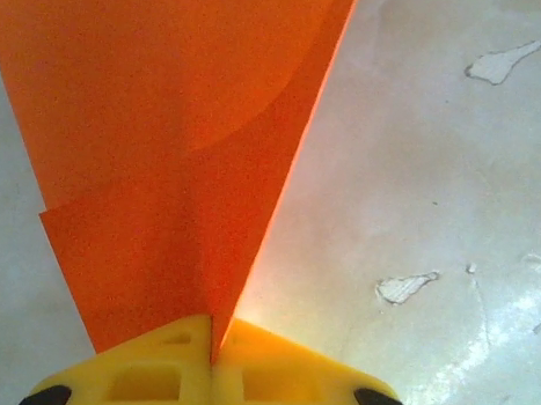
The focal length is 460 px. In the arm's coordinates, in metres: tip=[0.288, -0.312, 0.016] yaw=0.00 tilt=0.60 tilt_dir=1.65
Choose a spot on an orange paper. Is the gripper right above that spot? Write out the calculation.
Orange paper: pixel (166, 26)
Where the gripper would land: (213, 336)
Error right in the picture ≈ -0.011 m
Error up in the picture ≈ 0.067 m
Picture right, in the arm's axes = (cos(yaw), sin(yaw)) = (cos(0.00), sin(0.00)) = (1.000, 0.000)
Picture up, in the arm's axes = (-sin(yaw), cos(yaw)) = (0.000, 1.000)
Move = error right · picture right + error up · picture up = -0.011 · (1.000, 0.000) + 0.067 · (0.000, 1.000) = (-0.011, 0.067) m
Goal = tip + move = (0.288, -0.312) + (-0.011, 0.067) = (0.277, -0.245) m
Distance to move = √((-0.011)² + 0.067²) = 0.068 m
Lined up (within 0.02 m)? 0.068 ≥ 0.02, so no
